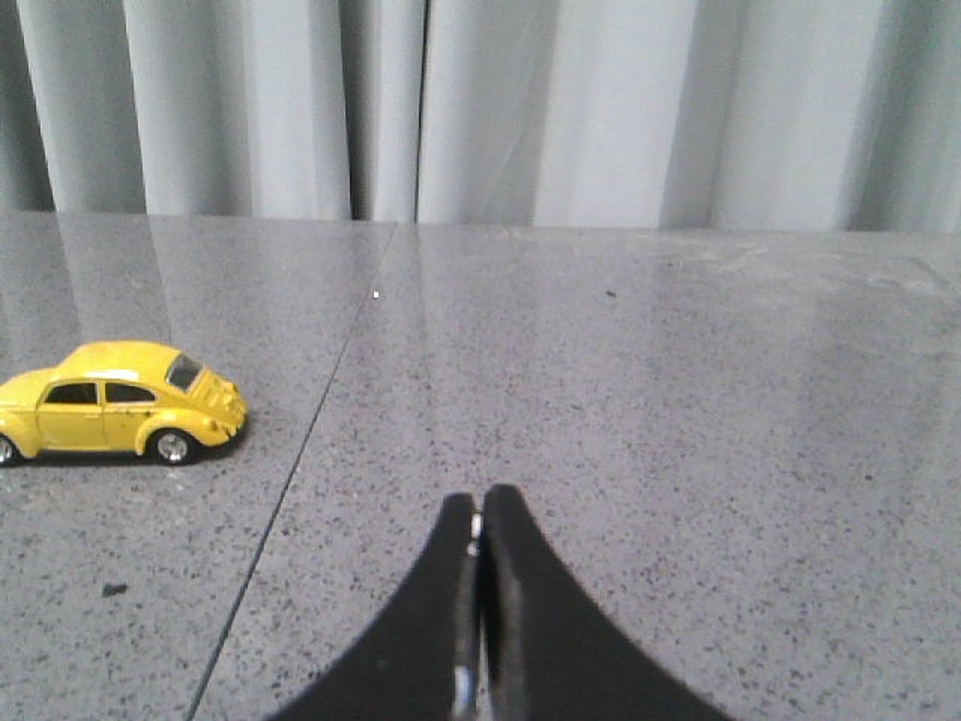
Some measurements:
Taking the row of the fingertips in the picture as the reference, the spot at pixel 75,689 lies below it.
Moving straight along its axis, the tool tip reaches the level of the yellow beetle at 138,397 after 17.2 centimeters.
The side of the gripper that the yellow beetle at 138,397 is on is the left.
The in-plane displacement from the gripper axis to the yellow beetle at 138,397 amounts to 13.9 centimeters to the left and 5.4 centimeters down.
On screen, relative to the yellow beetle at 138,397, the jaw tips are lower.
